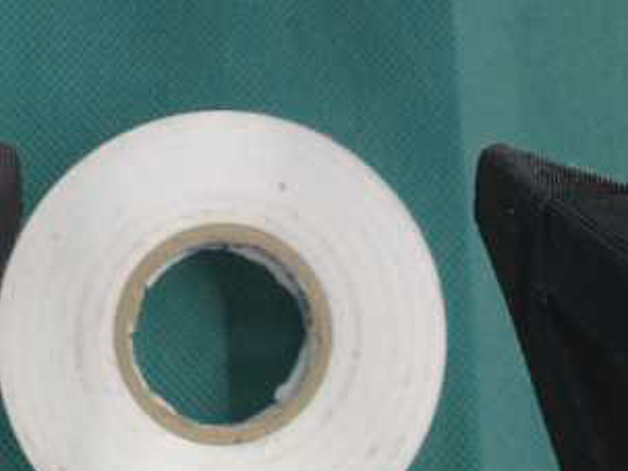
(1) Is the white roll @ [220, 337] further back in the scene than pixel [548, 177]? Write 1 for yes and 0 for no.
Solution: 1
(2) Please report the distance between the lens and pixel [255, 237]. Roughly is fine.
Solution: Pixel [255, 237] sits about 9 inches away.
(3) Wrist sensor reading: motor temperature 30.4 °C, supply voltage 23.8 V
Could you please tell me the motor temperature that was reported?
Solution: It was 30.4 °C.
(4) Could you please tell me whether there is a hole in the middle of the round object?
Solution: Yes, the round object has a hole in its middle.
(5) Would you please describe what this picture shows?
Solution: A white roll with a tan inner ring lies on a green textured surface, with dark gripper fingers visible at the left and right edges.
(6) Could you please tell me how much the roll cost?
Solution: Sorry, the photo can't show that.
(7) How far is pixel [96, 316] from where the picture was taken? Roughly is fine.
Solution: It's 9 inches away.
